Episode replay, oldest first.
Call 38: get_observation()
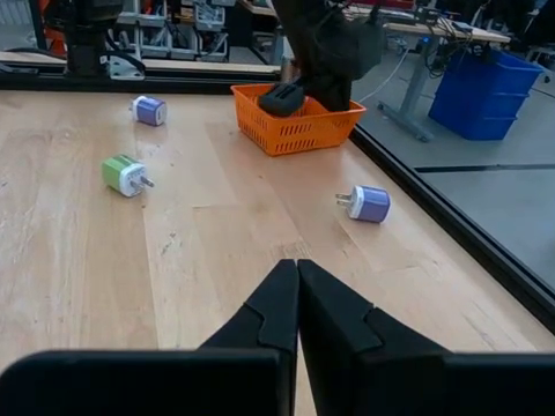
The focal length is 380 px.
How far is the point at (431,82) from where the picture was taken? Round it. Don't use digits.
Three hundred forty-seven centimetres.
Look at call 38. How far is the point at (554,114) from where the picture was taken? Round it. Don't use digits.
Three hundred seventy-nine centimetres.
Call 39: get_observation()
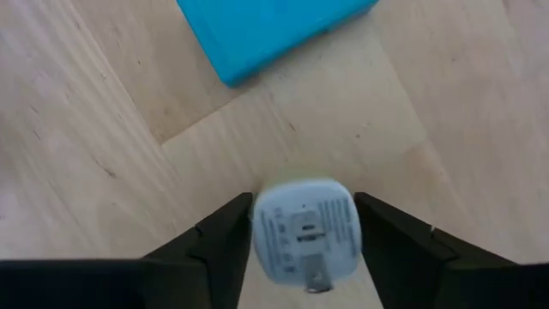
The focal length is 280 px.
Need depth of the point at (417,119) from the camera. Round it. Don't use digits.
Eleven centimetres.
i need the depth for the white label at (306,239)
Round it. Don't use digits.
Eight centimetres.
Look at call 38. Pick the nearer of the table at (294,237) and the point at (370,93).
The table at (294,237).
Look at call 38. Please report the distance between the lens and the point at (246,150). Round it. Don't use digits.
Forty-eight centimetres.
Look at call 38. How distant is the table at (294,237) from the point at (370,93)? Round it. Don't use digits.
Three hundred thirty-three centimetres.
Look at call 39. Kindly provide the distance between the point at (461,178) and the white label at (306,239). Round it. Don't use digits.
Seven centimetres.
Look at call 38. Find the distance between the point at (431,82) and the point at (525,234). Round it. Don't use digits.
One hundred ninety-eight centimetres.
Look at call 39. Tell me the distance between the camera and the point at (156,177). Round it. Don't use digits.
Eleven centimetres.
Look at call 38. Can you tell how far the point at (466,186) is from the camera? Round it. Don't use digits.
Two hundred thirty centimetres.
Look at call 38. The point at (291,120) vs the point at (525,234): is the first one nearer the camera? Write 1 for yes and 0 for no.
1
